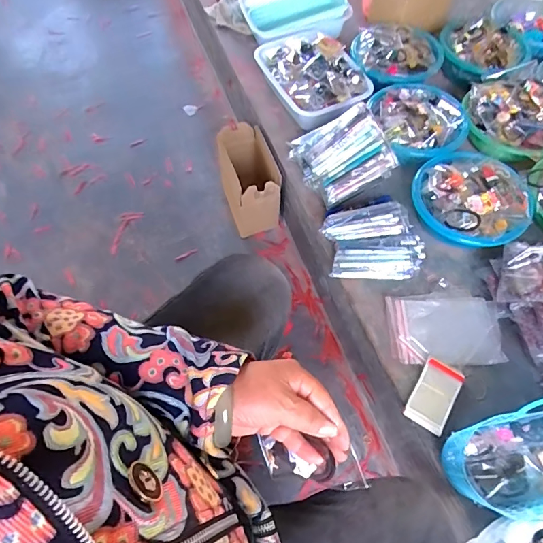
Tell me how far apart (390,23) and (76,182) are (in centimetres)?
95.8

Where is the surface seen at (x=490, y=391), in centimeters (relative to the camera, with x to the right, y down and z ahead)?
(38.1, 20.9, 69.5)

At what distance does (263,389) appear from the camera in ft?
0.981

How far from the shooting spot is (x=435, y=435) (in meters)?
0.646

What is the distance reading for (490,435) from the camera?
58.9 cm

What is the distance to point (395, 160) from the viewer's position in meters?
0.835

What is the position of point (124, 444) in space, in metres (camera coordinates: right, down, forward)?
(-0.086, 0.101, 0.230)

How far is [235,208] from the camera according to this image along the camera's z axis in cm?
95.8

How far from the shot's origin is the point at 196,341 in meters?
0.359

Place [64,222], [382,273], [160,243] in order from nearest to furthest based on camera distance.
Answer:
[382,273] < [160,243] < [64,222]

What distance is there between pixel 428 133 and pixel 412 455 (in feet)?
2.130

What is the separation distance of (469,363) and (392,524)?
0.376 m

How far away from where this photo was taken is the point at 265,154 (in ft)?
3.364

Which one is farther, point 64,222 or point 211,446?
point 64,222

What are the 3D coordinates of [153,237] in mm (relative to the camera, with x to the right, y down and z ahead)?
(-319, -92, 1073)

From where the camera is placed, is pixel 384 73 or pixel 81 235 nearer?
pixel 384 73

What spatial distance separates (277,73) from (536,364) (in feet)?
2.720

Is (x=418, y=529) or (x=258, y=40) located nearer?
(x=418, y=529)

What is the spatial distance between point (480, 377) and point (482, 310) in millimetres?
127

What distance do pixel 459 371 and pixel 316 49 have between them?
0.802 m

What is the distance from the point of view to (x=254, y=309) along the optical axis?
463 mm

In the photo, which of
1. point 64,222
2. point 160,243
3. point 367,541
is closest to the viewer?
point 367,541

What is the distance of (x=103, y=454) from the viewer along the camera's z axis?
21.5 centimetres
